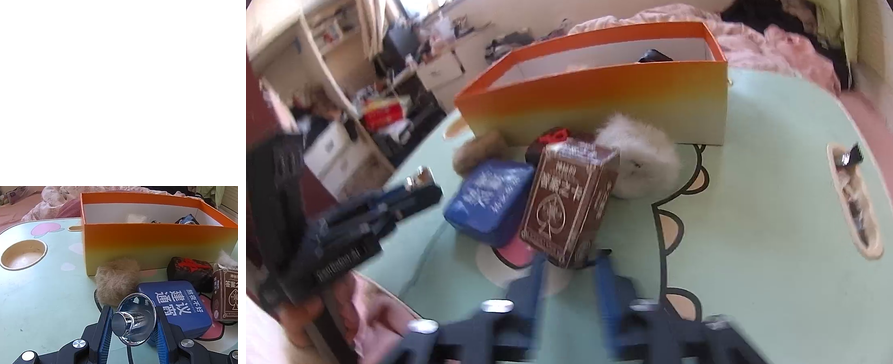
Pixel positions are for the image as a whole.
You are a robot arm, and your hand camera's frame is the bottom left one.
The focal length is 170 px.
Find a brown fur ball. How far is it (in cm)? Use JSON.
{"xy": [117, 279], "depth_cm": 15.9}
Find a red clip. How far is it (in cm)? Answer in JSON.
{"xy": [191, 264], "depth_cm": 18.8}
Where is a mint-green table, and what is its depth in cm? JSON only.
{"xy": [21, 318], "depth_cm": 13.5}
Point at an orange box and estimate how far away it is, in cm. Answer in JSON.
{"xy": [160, 243], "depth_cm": 18.9}
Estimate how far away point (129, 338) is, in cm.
10.3
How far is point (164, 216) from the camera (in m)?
0.306
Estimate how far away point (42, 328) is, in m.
0.133
